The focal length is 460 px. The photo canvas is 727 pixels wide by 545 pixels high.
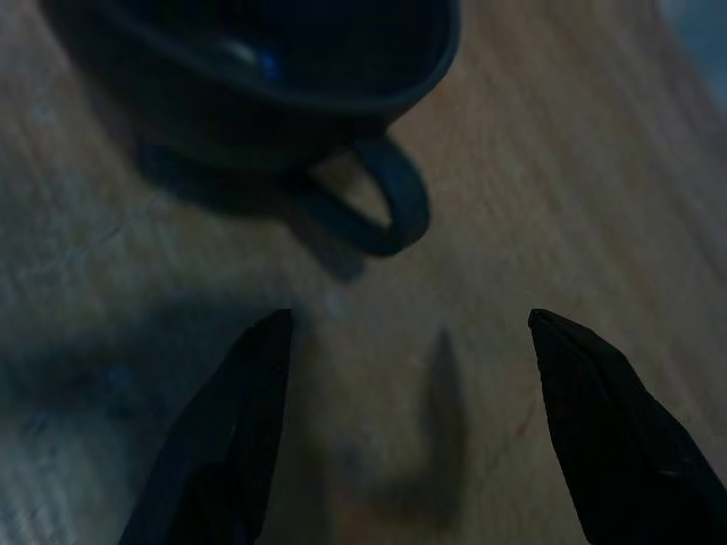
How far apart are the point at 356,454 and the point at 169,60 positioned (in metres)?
0.103

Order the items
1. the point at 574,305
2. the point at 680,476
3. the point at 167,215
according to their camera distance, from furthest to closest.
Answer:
the point at 574,305
the point at 167,215
the point at 680,476

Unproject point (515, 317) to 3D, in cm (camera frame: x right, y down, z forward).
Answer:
(5.4, 1.8, 16.3)

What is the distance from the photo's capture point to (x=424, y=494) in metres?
0.130

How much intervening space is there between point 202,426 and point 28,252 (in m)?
0.068

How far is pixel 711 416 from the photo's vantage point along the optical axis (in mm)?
191

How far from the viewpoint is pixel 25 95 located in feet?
0.370

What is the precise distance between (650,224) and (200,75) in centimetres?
22.9

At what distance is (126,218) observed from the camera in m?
0.115

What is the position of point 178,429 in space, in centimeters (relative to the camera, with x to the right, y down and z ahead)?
(-2.8, 2.5, 7.0)

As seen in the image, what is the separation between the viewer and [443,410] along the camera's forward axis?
14.1cm

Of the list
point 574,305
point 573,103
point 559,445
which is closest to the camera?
point 559,445

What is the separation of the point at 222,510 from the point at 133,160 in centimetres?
9.3

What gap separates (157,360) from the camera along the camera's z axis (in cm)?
10.9

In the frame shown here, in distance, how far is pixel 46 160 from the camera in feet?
0.363

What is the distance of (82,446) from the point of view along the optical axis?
3.83 inches

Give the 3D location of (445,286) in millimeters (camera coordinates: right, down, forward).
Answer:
(27, 6, 153)

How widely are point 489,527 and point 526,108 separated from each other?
0.576ft

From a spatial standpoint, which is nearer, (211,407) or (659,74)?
(211,407)

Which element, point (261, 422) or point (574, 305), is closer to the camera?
point (261, 422)

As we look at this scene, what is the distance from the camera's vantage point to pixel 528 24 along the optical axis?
248 millimetres

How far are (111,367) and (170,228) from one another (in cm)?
3.7

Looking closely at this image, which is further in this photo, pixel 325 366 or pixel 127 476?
pixel 325 366
